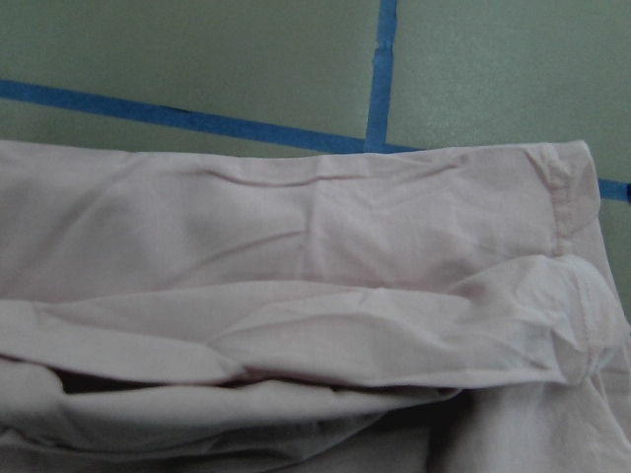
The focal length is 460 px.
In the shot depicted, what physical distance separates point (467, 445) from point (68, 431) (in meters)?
0.143

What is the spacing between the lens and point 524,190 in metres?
0.215

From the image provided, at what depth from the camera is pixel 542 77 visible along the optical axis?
9.33 inches

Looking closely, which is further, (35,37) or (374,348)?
(35,37)

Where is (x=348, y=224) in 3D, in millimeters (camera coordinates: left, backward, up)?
(-14, -201, 5)

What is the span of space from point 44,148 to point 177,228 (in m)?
0.069

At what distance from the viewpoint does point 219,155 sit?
20.7 cm

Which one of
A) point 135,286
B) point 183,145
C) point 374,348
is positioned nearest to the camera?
point 374,348

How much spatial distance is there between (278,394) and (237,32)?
175 millimetres

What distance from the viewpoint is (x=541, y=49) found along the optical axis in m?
0.242

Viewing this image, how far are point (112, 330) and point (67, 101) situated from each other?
0.111 m

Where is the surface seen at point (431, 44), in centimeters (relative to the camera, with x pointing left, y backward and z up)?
(-6.0, -23.8, 9.9)

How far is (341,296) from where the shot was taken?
0.183 meters

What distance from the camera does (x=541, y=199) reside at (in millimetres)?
215

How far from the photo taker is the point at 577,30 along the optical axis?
24.7 cm

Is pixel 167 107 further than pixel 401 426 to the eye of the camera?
Yes

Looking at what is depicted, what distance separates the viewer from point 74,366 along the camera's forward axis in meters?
0.158

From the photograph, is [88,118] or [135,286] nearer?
[135,286]

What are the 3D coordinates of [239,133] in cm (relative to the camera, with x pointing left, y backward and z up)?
(3.6, -21.3, 4.8)

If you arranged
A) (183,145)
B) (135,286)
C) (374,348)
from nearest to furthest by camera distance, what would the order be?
(374,348) < (135,286) < (183,145)

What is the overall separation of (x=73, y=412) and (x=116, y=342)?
1.09 inches

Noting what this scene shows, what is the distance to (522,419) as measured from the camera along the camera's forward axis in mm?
178

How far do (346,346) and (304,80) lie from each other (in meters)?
0.132
